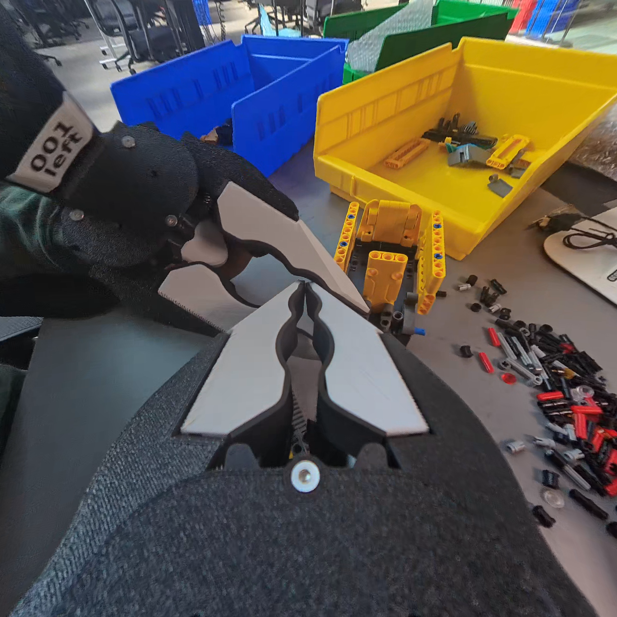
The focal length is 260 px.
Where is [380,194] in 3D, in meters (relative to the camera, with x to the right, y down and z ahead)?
(0.073, -0.115, 0.263)

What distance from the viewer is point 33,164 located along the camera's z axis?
0.099 metres

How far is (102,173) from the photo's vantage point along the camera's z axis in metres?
0.125

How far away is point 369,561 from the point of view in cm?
4.1

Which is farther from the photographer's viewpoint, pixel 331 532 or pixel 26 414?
pixel 26 414

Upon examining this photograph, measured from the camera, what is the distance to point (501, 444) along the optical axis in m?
0.170

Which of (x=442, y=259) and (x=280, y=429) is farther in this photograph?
(x=442, y=259)

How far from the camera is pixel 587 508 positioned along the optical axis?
5.76 inches

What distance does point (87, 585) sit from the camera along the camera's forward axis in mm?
39

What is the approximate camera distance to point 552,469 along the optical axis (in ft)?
0.525

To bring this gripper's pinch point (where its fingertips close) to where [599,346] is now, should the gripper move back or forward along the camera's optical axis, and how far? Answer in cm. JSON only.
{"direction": "forward", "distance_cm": 5.1}

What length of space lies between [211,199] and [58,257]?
175mm

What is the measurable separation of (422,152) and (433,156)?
0.056 ft

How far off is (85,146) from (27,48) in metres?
0.053

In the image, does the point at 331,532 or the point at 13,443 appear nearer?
the point at 331,532

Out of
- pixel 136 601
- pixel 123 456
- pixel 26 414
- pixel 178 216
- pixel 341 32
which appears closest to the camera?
pixel 136 601

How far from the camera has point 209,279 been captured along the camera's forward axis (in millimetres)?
133

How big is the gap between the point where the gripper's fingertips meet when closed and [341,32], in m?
0.678

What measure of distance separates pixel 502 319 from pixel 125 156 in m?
0.280

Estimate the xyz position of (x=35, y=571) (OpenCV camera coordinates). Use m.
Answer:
(-0.154, 0.149, 0.146)

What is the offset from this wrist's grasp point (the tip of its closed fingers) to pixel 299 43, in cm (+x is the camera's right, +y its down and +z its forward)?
(-1.6, -42.4, 27.6)

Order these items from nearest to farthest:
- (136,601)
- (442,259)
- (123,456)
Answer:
(136,601)
(123,456)
(442,259)

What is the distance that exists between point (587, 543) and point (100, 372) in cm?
34.1

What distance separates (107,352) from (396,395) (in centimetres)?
25.3

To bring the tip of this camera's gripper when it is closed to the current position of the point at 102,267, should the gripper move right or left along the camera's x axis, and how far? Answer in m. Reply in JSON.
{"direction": "left", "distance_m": 0.103}

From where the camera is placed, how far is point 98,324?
0.245 metres

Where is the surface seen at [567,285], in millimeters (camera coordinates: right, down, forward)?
(239, -21, 239)
